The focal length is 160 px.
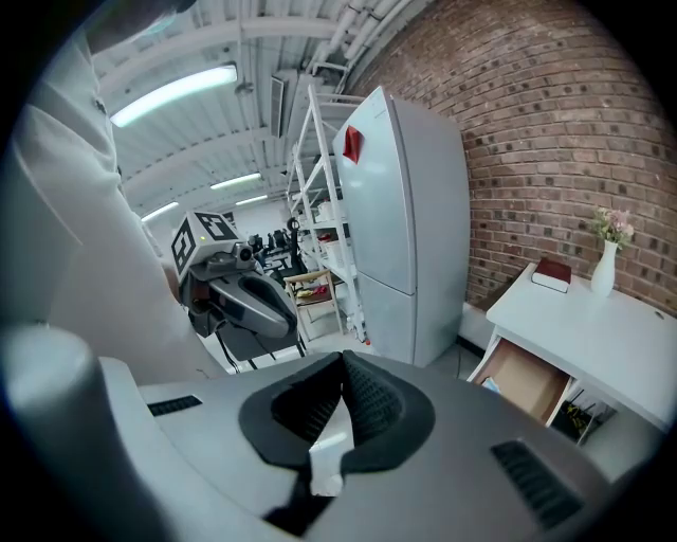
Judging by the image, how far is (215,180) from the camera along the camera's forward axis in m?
3.633

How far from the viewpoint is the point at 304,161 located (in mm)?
1871

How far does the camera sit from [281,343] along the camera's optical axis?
91.3 cm

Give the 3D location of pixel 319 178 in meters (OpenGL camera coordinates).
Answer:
(-0.197, 0.882, -1.386)

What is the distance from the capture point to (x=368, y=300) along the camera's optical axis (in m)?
1.190

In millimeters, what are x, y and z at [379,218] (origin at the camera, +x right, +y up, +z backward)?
(192, 265, -768)

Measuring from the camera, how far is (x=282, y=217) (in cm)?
594.9

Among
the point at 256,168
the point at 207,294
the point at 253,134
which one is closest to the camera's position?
the point at 207,294

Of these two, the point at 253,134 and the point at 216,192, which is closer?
the point at 253,134

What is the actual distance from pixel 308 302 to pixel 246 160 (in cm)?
424.4

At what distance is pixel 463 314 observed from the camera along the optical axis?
108.8 centimetres

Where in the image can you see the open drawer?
[527, 380]

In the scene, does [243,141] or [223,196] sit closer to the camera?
[243,141]

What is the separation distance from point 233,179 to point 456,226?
4.652 metres

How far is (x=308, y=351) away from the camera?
1.480 metres

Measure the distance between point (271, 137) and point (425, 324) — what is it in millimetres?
3665

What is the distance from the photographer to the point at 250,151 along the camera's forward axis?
300.4 centimetres

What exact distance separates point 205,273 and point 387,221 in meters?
0.716

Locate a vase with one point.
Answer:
(603,265)
